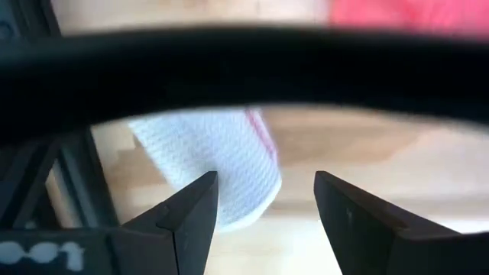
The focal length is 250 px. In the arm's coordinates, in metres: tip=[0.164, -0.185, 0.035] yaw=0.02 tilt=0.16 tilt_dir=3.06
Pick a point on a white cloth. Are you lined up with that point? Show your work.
White cloth: pixel (210, 172)
Where the gripper would land: (272, 162)
Error right in the image ≈ -0.025 m
Error up in the image ≈ 0.007 m, after correcting for the viewing angle (in raw pixels, the point is below the landing spot)
Image right, in the arm's axes = (cos(yaw), sin(yaw)) = (cos(0.02), sin(0.02)) = (1.000, 0.020)
Image up, in the arm's axes = (-sin(yaw), cos(yaw)) = (-0.020, 1.000)
Move = error right · image right + error up · image up = -0.025 · (1.000, 0.020) + 0.007 · (-0.020, 1.000) = (-0.025, 0.007) m
New position = tip + move = (0.164, -0.185) + (-0.025, 0.007) = (0.139, -0.178) m
Length of the move = √((-0.025)² + 0.007²) = 0.026 m
Lined up (within 0.02 m)? 0.026 ≥ 0.02, so no
